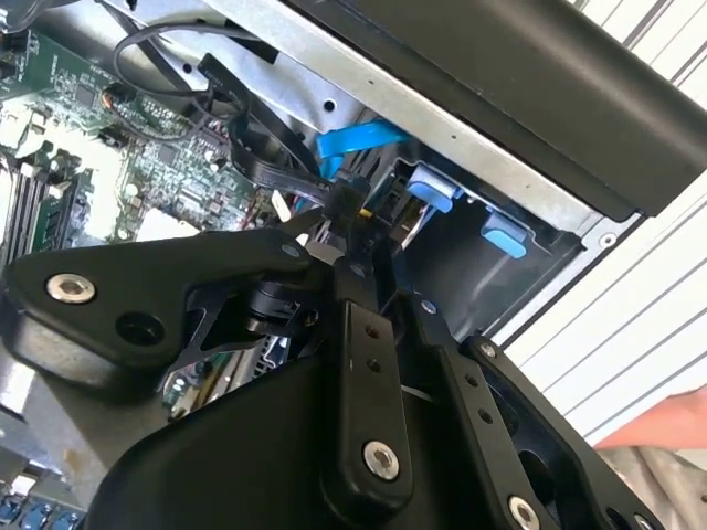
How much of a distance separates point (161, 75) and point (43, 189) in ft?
0.38

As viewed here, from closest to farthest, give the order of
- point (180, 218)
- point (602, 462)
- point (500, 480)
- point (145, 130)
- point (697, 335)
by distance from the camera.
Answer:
point (500, 480)
point (602, 462)
point (145, 130)
point (180, 218)
point (697, 335)

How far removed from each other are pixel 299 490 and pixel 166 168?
28.5 centimetres

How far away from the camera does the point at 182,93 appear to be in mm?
271

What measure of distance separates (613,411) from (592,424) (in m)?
0.03

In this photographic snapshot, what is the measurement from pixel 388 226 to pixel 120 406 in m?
0.11

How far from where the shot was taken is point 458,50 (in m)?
0.12

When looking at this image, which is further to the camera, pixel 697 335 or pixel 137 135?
pixel 697 335

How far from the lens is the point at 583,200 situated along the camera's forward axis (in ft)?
0.44

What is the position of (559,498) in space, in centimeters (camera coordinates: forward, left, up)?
(8.9, -4.3, -4.8)

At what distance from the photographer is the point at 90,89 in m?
0.28

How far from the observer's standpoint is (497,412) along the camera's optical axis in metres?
0.09

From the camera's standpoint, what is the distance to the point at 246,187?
0.30 m

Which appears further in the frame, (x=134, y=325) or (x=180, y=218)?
(x=180, y=218)

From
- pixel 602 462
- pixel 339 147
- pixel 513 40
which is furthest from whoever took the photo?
pixel 339 147

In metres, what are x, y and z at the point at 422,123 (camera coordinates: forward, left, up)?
(0.126, -0.020, 0.040)

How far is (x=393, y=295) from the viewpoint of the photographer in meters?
0.13

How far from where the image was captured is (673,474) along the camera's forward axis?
0.68m

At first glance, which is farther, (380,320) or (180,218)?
(180,218)

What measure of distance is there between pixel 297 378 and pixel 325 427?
0.043 feet

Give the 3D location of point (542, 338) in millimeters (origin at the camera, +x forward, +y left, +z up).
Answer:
(365, -160, -63)

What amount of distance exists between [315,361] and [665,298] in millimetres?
347

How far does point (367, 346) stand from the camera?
0.09m
